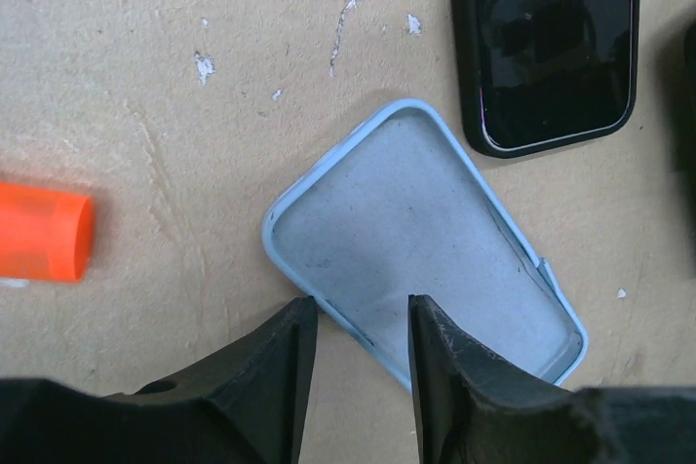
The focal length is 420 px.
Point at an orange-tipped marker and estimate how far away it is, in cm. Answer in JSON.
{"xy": [27, 222], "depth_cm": 10.9}
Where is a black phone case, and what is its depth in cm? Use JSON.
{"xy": [469, 107], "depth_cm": 15.1}
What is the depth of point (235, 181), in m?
0.14
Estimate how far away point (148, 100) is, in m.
0.12
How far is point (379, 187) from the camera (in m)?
0.15
